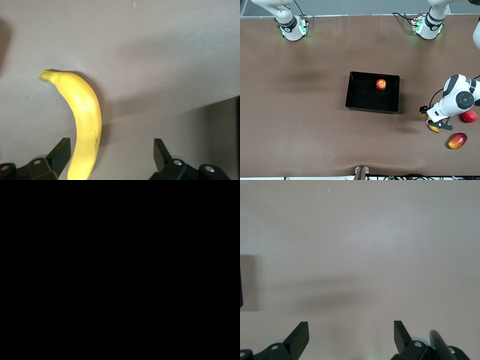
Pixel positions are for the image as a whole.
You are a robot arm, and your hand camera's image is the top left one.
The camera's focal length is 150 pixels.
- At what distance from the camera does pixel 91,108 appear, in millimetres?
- Around 200 millimetres.
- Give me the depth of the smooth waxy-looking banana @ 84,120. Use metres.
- The camera is 0.201 metres from the smooth waxy-looking banana @ 84,120.
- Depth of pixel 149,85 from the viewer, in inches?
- Somewhere near 9.0 inches.
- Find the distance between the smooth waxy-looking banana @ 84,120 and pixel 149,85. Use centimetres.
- The distance is about 11.1 centimetres.
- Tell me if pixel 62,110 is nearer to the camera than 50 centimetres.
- yes
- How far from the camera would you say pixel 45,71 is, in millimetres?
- 215 millimetres, roughly.
